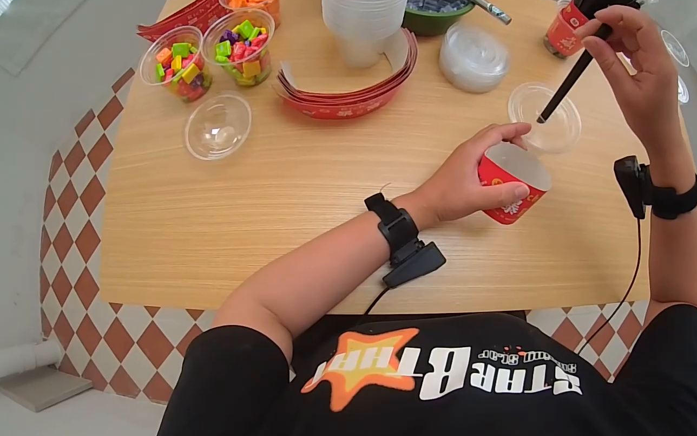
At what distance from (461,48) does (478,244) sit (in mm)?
269

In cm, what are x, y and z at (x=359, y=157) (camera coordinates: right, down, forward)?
(1.4, -7.8, 42.4)

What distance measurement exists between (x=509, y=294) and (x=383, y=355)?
0.764 feet

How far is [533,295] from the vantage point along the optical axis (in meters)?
0.40

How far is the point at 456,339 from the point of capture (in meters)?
0.26

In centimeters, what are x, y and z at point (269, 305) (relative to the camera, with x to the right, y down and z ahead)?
(-8.0, 8.5, 31.8)

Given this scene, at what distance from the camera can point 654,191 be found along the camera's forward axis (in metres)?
0.22

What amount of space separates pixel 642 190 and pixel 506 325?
0.678 feet

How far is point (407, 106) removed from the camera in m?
0.43

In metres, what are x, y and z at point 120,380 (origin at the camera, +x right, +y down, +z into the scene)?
(-1.032, 0.653, 1.078)

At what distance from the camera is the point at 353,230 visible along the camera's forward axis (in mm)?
341

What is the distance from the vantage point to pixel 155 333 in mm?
1113

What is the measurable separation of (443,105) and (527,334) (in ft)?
1.03

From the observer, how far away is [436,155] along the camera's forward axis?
423 millimetres

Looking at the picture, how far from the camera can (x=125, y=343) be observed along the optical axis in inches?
42.53

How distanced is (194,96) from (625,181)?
0.56 metres

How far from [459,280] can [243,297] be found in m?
0.25

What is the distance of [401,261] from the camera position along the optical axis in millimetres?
361
